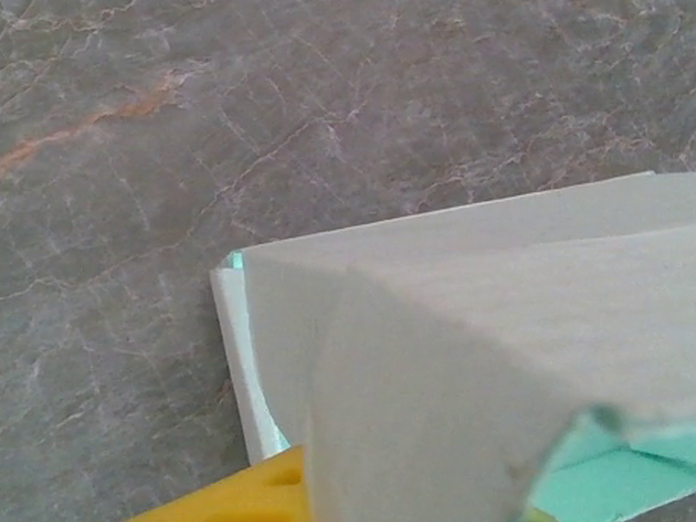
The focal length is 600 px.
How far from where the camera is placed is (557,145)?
0.873ft

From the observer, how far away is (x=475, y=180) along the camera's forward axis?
0.251 m

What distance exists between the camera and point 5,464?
183 millimetres

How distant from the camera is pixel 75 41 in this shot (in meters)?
0.216

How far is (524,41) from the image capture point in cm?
27.3

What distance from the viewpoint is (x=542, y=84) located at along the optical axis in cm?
27.1

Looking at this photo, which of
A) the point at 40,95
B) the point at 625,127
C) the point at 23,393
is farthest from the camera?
the point at 625,127

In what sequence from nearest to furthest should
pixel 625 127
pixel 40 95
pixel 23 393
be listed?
pixel 23 393 < pixel 40 95 < pixel 625 127

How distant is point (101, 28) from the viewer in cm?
22.0

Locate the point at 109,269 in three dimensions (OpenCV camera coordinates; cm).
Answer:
(-8.3, 0.3, 20.4)

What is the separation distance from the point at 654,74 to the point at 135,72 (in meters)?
0.239

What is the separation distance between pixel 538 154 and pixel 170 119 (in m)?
0.155

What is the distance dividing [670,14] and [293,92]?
0.667 ft

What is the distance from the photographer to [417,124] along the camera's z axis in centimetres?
24.9

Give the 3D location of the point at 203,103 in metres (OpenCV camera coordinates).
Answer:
(-0.055, -0.060, 0.225)

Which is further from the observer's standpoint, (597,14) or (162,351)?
(597,14)

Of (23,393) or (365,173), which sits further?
(365,173)

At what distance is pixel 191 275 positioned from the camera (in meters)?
0.211

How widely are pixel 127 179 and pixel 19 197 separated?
3.6 cm

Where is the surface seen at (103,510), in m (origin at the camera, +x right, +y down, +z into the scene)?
(-0.078, 0.079, 0.189)

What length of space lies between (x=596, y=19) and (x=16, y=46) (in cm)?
25.6

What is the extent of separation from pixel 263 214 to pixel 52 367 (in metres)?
0.089
